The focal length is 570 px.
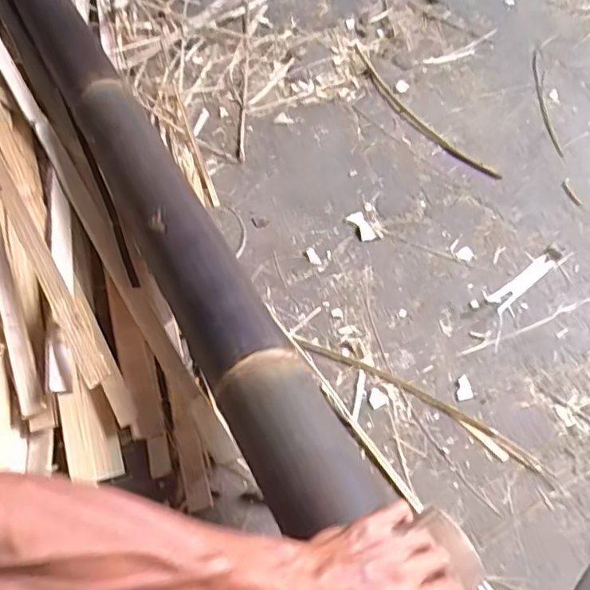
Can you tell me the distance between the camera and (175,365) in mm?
639

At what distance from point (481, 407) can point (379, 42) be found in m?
0.757

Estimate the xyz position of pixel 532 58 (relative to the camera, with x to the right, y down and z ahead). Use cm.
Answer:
(42.8, -42.6, 103.1)

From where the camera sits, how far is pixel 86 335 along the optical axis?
609mm

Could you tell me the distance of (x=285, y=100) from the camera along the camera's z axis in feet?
3.181

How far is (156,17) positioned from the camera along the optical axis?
114.7 cm

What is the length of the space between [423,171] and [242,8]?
0.554 metres

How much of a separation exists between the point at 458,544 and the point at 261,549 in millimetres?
232

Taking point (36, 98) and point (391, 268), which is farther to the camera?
point (36, 98)

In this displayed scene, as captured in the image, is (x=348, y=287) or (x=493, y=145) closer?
(x=348, y=287)

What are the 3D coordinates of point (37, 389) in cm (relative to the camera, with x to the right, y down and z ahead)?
(-27.0, 9.9, 60.1)

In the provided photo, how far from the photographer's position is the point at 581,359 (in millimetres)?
692

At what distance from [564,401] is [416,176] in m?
0.382

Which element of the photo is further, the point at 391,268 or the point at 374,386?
the point at 391,268

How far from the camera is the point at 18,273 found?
65.2 centimetres

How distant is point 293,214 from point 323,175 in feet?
0.288

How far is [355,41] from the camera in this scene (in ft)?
3.603

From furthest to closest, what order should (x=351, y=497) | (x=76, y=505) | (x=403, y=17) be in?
(x=403, y=17)
(x=351, y=497)
(x=76, y=505)

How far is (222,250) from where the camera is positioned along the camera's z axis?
57.2 centimetres

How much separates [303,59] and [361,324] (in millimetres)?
588

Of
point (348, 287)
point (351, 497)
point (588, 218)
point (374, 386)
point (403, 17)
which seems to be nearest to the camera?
point (351, 497)

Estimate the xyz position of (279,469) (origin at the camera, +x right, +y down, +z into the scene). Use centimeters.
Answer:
(-1.3, 14.4, 47.2)

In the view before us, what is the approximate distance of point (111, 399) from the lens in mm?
595
